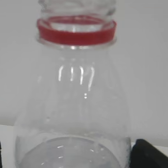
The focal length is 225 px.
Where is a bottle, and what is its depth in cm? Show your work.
Pixel: (73, 104)
Endpoints: (22, 109), (128, 109)
Apparent size = 128 − 22 = 106 px
Actual size ≈ 18.0 cm
Distance from the camera = focal length × actual size ÷ apparent size = 225 × 18.0 ÷ 106 = 38.2 cm
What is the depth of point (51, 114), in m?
0.39
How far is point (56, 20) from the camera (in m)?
0.31
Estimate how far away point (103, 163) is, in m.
0.32
